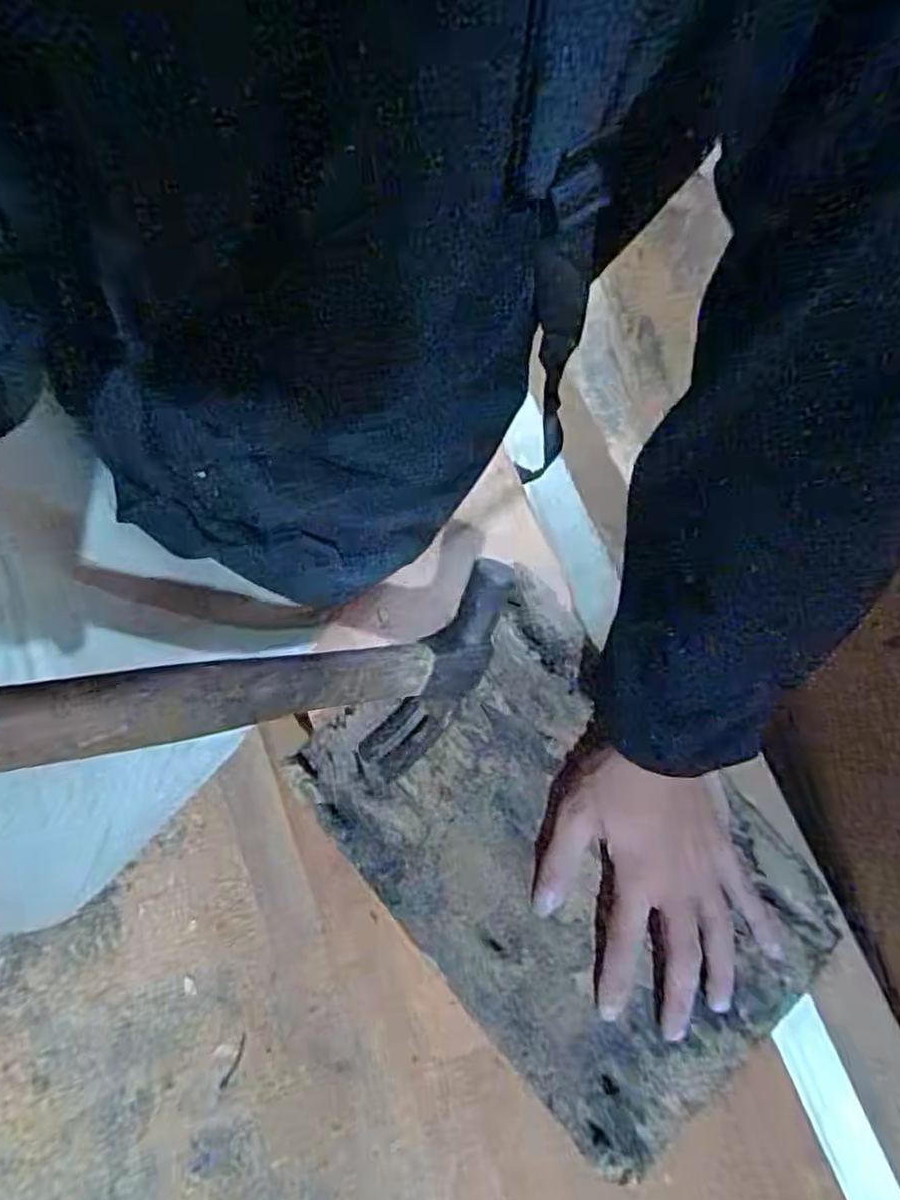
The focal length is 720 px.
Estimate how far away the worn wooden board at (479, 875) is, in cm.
41.3
